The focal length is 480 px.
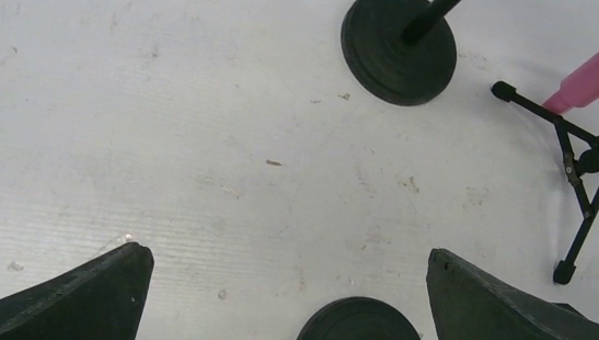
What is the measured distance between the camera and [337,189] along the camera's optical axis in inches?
15.51

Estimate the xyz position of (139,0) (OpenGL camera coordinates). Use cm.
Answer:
(-12.7, 13.3, -38.4)

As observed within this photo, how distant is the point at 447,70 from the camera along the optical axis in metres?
0.447

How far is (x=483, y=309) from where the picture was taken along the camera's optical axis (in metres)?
0.100

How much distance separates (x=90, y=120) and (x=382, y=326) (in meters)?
0.268

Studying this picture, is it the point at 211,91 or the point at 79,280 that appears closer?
the point at 79,280

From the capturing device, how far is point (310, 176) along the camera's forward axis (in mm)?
390

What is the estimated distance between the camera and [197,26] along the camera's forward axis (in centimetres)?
39.4

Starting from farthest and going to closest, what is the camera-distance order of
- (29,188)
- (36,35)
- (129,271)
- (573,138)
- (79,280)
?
(573,138) → (36,35) → (29,188) → (129,271) → (79,280)

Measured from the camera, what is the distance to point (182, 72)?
0.379m

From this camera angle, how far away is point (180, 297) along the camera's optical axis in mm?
332

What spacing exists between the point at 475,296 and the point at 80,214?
293 millimetres

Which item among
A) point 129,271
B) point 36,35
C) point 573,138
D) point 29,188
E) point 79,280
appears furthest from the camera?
point 573,138

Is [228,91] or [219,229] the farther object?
[228,91]

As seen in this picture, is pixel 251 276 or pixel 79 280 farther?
pixel 251 276

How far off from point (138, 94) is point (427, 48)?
25.8 centimetres

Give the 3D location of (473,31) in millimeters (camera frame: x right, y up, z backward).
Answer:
(178, 141, -491)

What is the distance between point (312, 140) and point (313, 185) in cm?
3.9

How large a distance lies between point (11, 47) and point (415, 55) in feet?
1.064

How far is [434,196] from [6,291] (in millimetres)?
337

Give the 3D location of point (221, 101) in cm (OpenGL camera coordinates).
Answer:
(-6.2, 5.4, -38.3)

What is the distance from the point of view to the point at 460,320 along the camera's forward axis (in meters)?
0.114

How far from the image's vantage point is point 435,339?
15.07 inches
